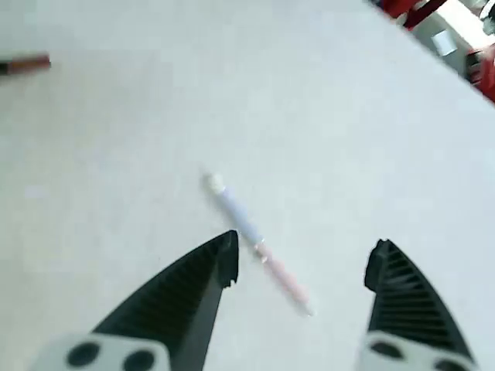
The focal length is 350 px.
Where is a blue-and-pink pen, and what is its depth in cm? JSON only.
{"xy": [246, 228], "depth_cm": 28.9}
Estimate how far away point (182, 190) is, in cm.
26.9
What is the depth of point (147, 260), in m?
0.252
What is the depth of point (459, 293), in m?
0.399
